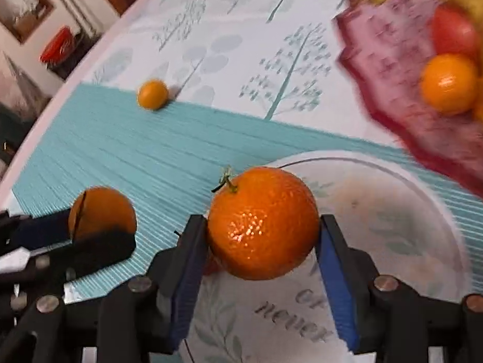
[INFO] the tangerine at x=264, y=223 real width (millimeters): 40
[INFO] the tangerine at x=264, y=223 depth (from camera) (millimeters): 102
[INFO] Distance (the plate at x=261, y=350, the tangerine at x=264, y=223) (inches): 5.1
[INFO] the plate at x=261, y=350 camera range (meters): 0.172
